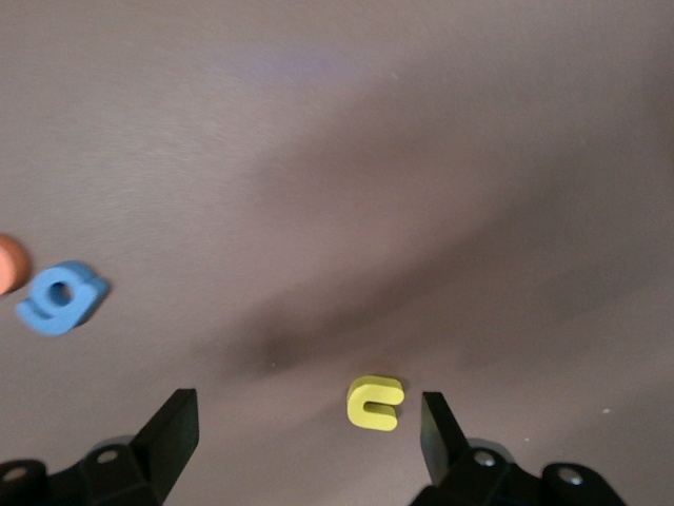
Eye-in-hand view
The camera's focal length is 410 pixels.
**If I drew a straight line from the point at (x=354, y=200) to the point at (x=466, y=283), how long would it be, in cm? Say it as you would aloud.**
Six centimetres

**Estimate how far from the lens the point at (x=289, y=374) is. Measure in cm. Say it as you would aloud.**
Nineteen centimetres

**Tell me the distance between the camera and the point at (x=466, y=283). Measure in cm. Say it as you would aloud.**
Eighteen centimetres

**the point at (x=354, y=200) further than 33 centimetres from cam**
No

